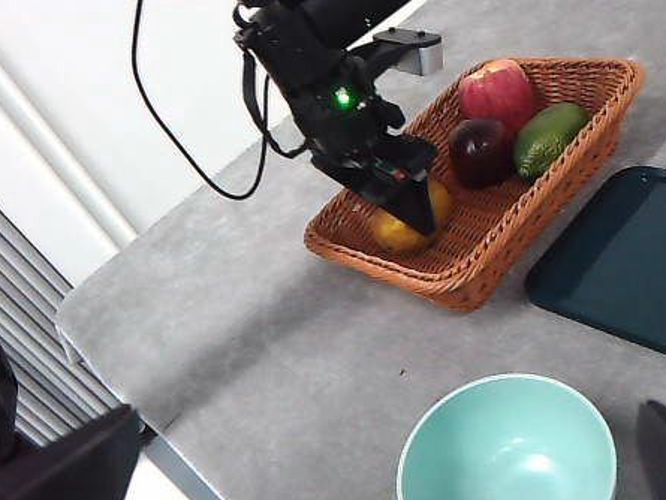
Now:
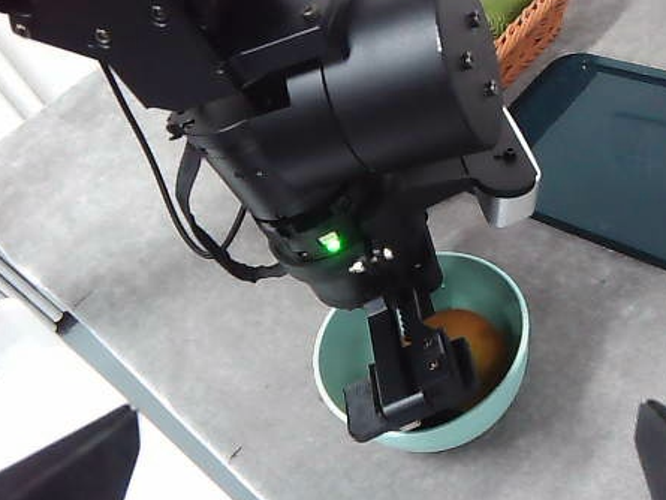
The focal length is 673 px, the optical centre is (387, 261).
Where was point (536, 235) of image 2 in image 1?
[609, 349]
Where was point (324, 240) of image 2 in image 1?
moved
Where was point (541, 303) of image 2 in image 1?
[622, 421]
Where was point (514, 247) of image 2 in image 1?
[587, 362]
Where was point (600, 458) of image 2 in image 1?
out of view
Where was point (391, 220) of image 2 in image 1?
moved
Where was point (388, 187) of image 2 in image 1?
moved
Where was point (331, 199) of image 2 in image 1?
moved
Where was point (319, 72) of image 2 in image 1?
moved
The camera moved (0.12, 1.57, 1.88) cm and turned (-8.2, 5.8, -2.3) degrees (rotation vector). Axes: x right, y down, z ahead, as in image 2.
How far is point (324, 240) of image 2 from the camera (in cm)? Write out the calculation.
Match in image 1: it moved, so can't triangulate
Depth by eye ≈ 28.2 cm
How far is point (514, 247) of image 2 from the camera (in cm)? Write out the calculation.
Match in image 1: (587, 362)
Lens distortion: small
Without the rotation = (587, 362) rotated by (8.2, -5.8, 2.3) degrees = (511, 270)
Shift in y = 270 - 247 = 23 px
Pixels from centre = 270 - 261 = 9 px
Depth = (focal length × move down - pixels from centre × move ahead) / shift = (673 × 1.57 - 9 × 1.88) / 23 = (1056.61 - 16.92) / 23 = 1039.69 / 23 = 45.2 cm
